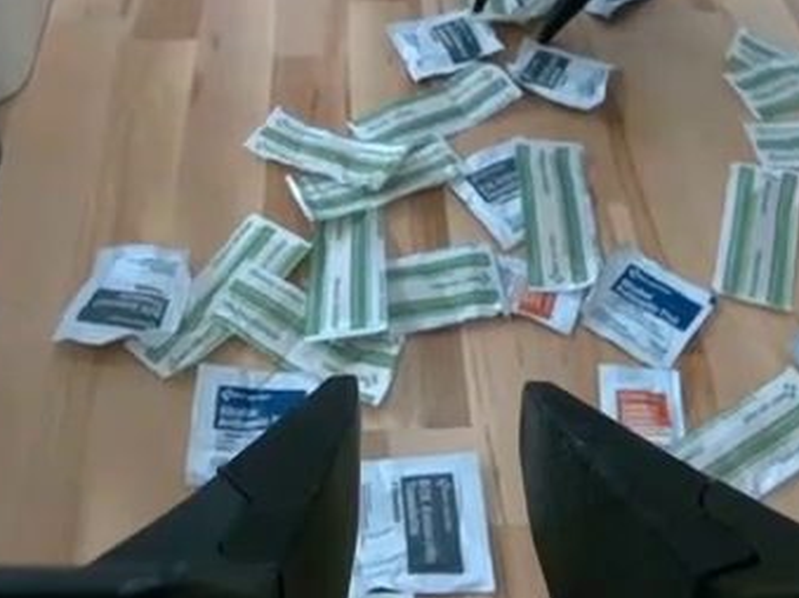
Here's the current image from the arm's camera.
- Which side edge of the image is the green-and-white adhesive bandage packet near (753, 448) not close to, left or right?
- left
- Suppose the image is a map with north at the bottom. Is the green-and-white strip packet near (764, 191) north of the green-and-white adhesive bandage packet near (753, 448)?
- no
